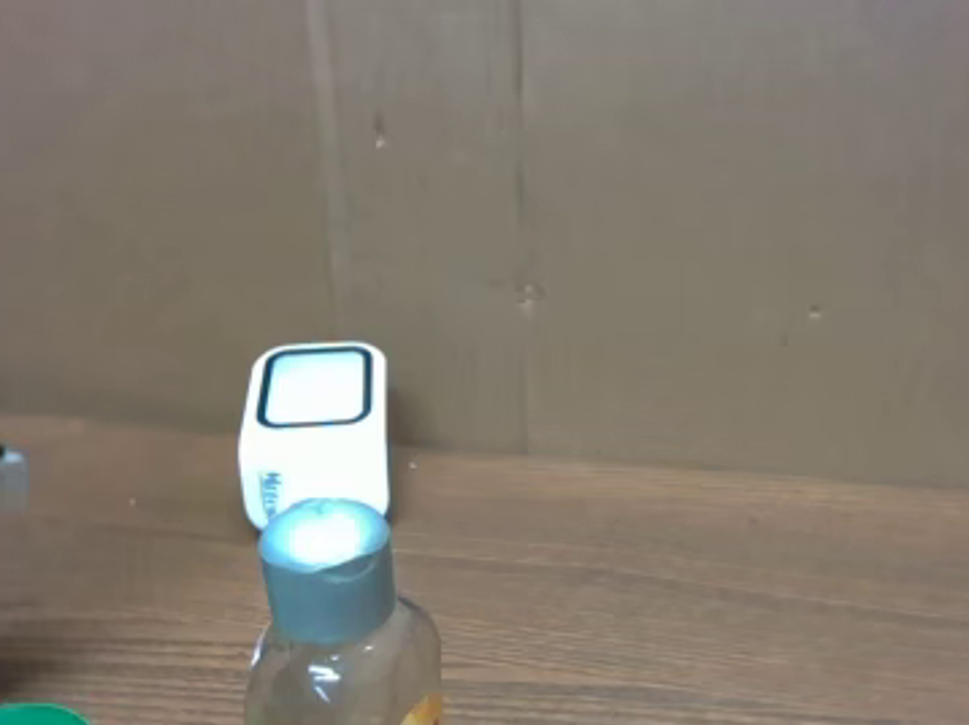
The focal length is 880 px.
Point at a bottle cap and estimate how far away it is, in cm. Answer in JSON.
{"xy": [326, 536], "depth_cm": 20.6}
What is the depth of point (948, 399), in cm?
56.0
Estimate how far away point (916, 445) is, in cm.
57.8
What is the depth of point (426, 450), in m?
0.679
